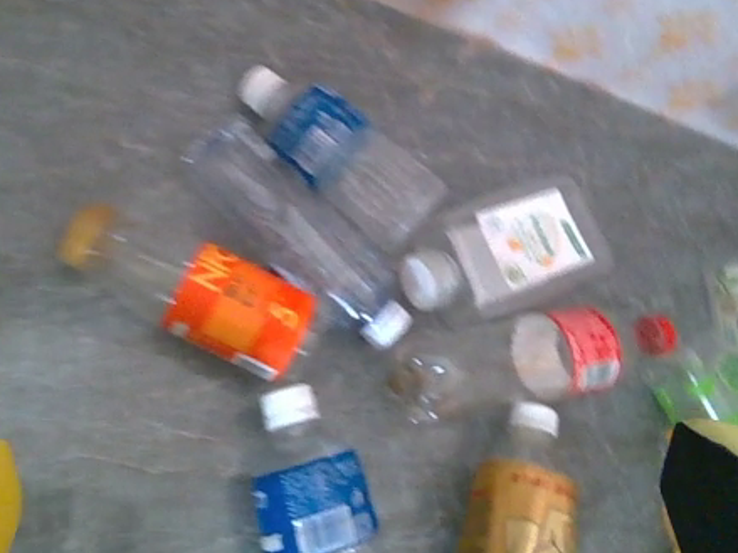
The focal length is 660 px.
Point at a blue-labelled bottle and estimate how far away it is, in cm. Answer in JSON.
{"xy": [315, 503], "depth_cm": 34.6}
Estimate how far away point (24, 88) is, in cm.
44.1
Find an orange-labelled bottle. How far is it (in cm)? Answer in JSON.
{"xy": [239, 308], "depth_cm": 37.4}
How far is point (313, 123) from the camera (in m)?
0.446
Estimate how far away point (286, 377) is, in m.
0.430
